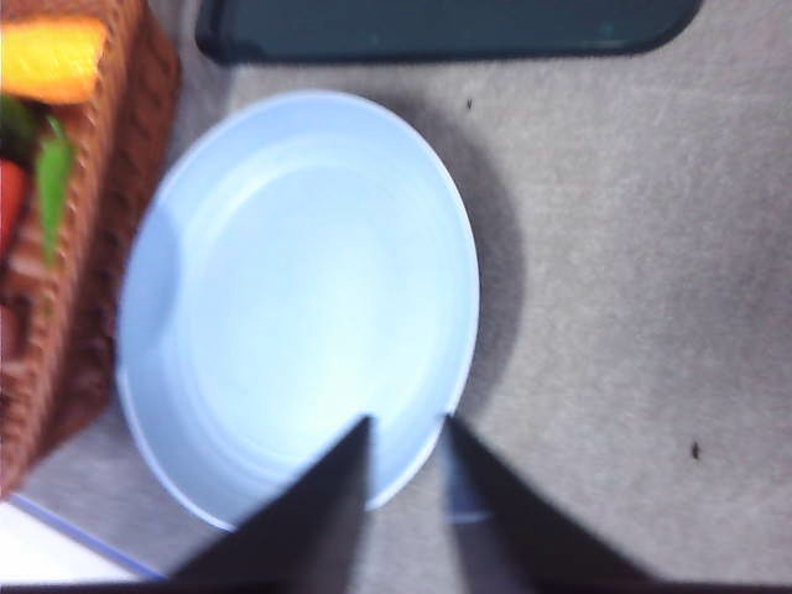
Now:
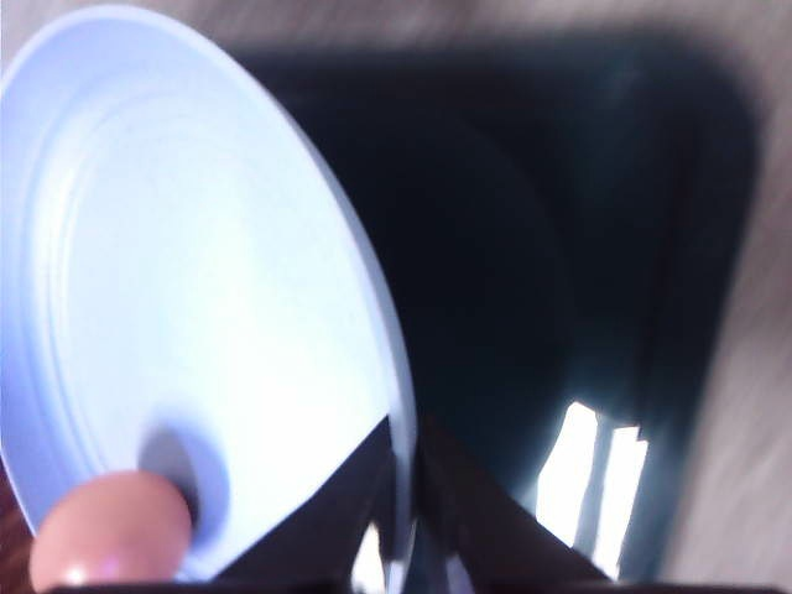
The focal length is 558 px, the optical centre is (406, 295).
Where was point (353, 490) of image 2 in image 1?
on the gripper
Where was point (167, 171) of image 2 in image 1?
out of view
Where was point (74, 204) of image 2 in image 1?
out of view
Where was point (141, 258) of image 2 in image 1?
out of view
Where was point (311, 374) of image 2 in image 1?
out of view
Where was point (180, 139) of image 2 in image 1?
out of view
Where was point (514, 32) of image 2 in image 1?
out of view
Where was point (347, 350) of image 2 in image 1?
out of view
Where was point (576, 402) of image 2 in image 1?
out of view
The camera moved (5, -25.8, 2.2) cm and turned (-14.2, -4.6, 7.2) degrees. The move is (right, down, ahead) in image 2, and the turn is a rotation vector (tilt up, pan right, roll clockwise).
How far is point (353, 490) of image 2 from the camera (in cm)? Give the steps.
Same point in image 1: it moves with the camera, so can't triangulate
Estimated depth: about 8.7 cm
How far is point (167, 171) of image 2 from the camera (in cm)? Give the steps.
Same point in image 1: out of view, so can't triangulate
Estimated depth: about 16.1 cm
